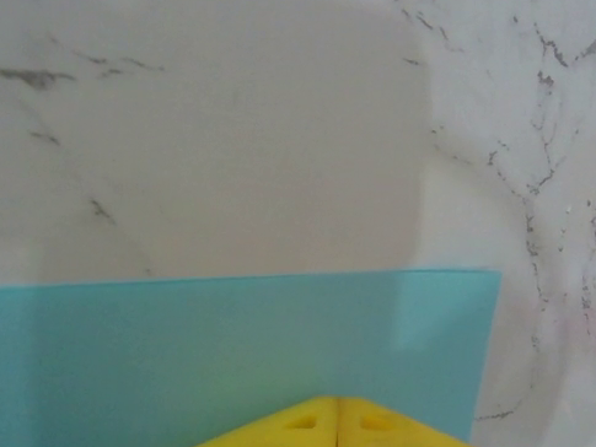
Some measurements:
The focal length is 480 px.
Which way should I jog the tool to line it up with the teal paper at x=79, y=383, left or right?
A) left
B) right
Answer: A
